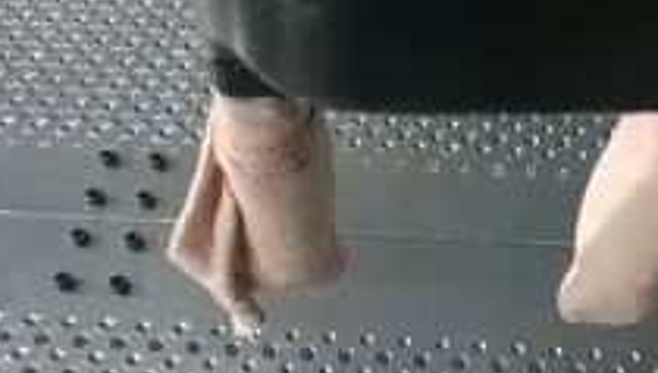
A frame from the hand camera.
Query: Let me know the depth of the point at (496, 277). Tell me briefly.
Result: 21 inches, roughly.
Query: What's the distance from my viewpoint to the point at (499, 258)? Tell me briefly.
Result: Maybe 21 inches.
Query: What distance separates the point at (499, 258) from the point at (95, 252)? Tell me briefly.
Result: About 9 inches, straight-line.
Query: Range to the point at (211, 355)? Tell me briefly.
Result: Looks like 20 inches.
